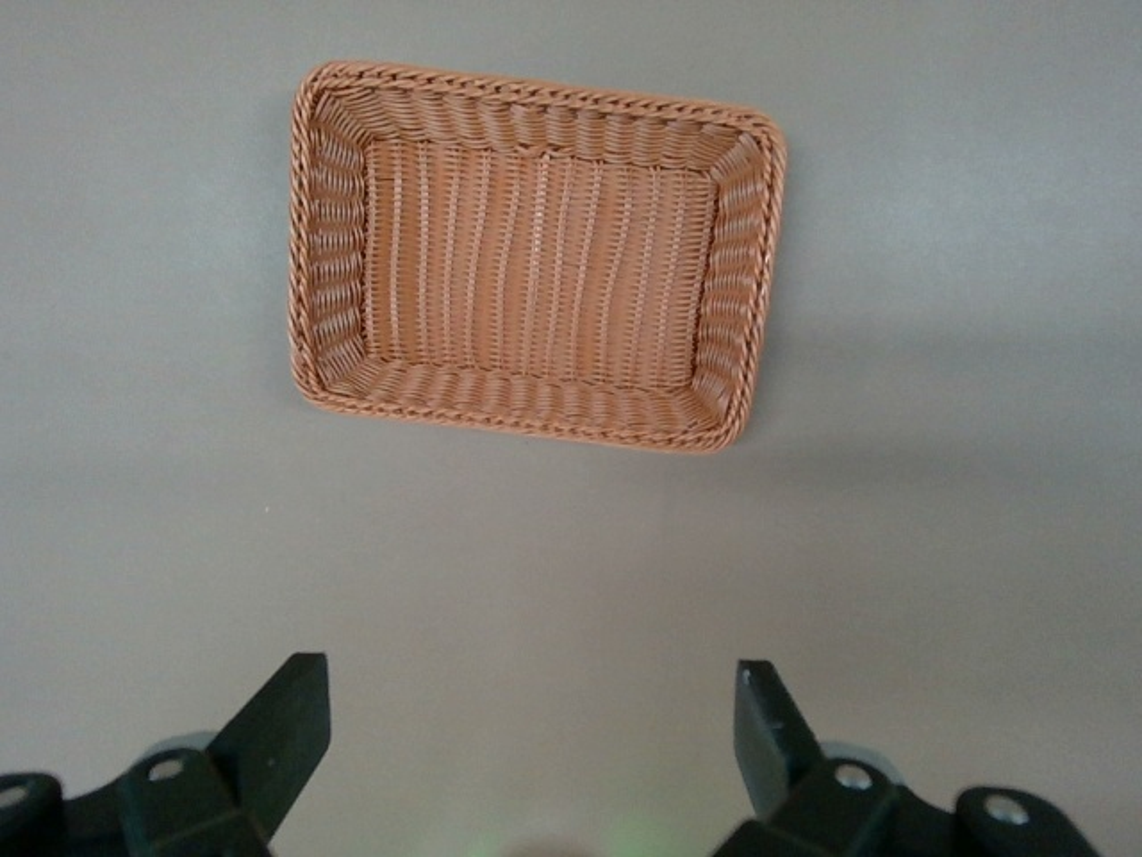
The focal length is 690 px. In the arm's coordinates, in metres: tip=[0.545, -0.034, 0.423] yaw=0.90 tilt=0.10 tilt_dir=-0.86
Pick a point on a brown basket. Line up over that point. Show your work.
Brown basket: at (529, 257)
Spot straight below the gripper: (572, 426)
Error right in the image ≈ -0.033 m
Error up in the image ≈ 0.128 m
Image right, in the arm's axes = (cos(yaw), sin(yaw)) = (cos(0.90), sin(0.90)) = (0.622, 0.783)
Image up, in the arm's axes = (-sin(yaw), cos(yaw)) = (-0.783, 0.622)
Move = error right · image right + error up · image up = -0.033 · (0.622, 0.783) + 0.128 · (-0.783, 0.622) = (-0.121, 0.054) m
Target = tip + move = (0.545, -0.034) + (-0.121, 0.054) = (0.424, 0.020) m
Distance to move = √((-0.121)² + 0.054²) = 0.133 m
Already lined up (within 0.02 m)? 0.133 ≥ 0.02, so no
